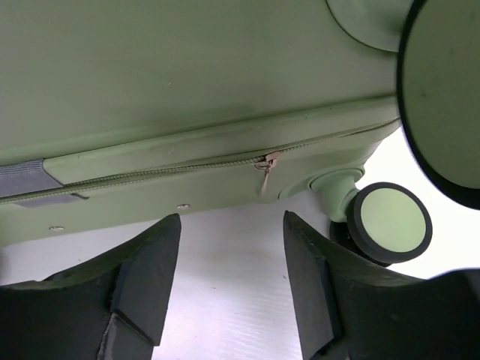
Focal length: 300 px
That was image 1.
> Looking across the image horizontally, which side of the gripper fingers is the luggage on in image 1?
left
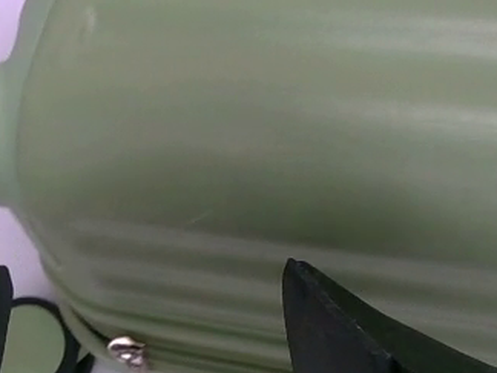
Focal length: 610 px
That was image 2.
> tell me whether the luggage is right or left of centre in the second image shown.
right
